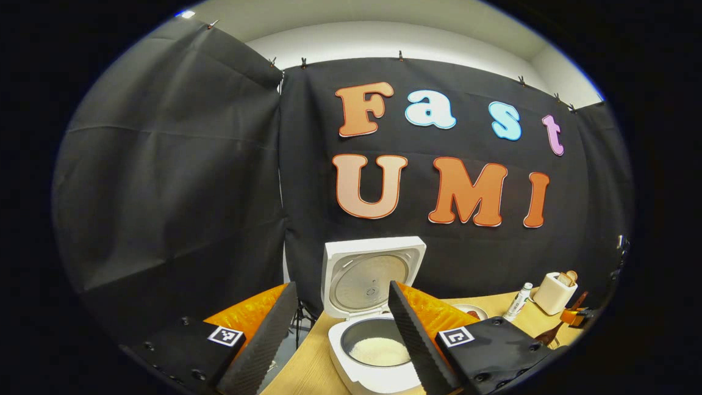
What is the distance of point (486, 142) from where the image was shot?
67.5cm

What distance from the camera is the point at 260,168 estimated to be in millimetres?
763

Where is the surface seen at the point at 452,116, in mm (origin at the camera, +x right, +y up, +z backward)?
(451, 410, -706)

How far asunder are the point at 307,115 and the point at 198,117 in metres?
0.53

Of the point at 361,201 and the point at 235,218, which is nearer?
the point at 235,218

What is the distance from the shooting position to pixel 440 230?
2.488 feet

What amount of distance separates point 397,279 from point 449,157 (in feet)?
1.96

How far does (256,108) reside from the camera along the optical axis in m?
0.70

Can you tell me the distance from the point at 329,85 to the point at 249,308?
1.02 metres

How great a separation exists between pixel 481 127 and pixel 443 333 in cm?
92.4

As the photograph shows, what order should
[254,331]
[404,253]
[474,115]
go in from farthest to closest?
[474,115] > [404,253] > [254,331]

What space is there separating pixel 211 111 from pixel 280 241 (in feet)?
2.39

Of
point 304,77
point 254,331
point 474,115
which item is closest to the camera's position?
point 254,331

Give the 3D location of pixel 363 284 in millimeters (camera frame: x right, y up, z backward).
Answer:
(28, -213, -381)

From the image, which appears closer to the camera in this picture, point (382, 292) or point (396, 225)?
point (382, 292)

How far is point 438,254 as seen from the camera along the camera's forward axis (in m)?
0.76

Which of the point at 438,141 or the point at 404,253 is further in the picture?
the point at 438,141

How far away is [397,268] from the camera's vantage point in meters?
0.40

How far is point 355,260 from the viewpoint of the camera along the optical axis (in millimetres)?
348

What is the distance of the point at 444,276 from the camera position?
2.493 ft

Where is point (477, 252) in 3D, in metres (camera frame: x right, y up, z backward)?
(0.577, -0.273, -0.716)

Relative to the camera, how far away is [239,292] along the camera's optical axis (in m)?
0.59

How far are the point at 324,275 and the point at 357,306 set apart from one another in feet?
0.53
